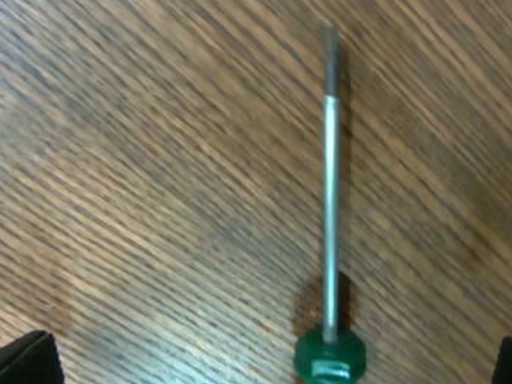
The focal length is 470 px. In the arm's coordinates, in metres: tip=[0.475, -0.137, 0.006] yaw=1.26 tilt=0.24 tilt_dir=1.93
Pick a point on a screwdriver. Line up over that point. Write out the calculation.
Screwdriver: at (330, 346)
Spot straight below the gripper: (262, 314)
Error right in the picture ~ 0.014 m
Error up in the picture ~ -0.005 m
Picture right, in the arm's axes = (cos(yaw), sin(yaw)) = (cos(1.26), sin(1.26)) = (0.306, 0.952)
Picture up, in the arm's axes = (-sin(yaw), cos(yaw)) = (-0.952, 0.306)
Move = error right * picture right + error up * picture up = 0.014 * (0.306, 0.952) + (-0.005) * (-0.952, 0.306) = (0.009, 0.012) m
Target = tip + move = (0.475, -0.137) + (0.009, 0.012) = (0.484, -0.125) m
Distance to move = sqrt(0.009**2 + 0.012**2) = 0.015 m
Lined up to begin with (within 0.02 m)? 0.015 < 0.02, so yes
